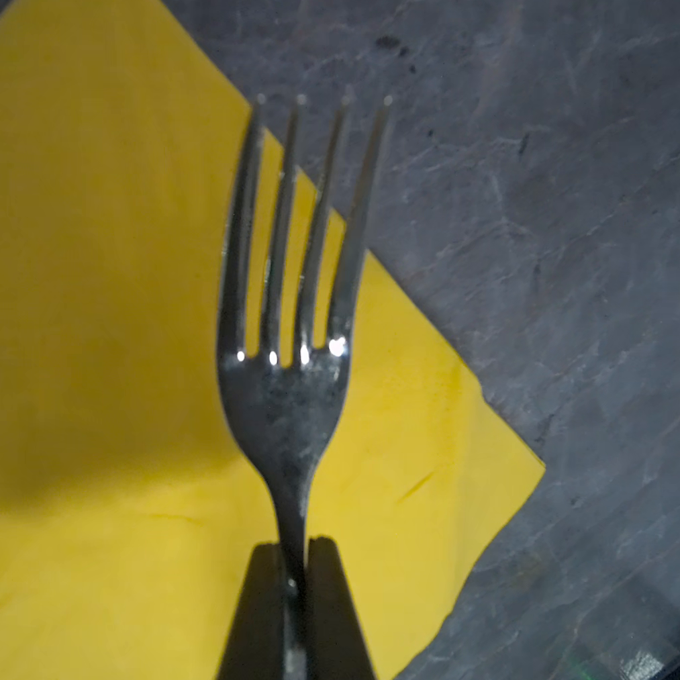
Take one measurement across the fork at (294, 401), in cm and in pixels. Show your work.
Real size: about 2.3 cm
Endpoints: (220, 391), (341, 408)
Size in the image = sqrt((341 - 220)^2 + (408 - 391)^2) = 122 px
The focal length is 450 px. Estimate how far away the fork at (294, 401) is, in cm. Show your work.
Distance = focal length * real size / size in the image = 450 * 2.3 / 122 = 8.5 cm
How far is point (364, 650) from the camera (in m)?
0.066
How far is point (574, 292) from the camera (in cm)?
14.5
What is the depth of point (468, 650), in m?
0.192
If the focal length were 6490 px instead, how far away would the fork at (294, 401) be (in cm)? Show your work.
Distance = focal length * real size / size in the image = 6490 * 2.3 / 122 = 122.4 cm
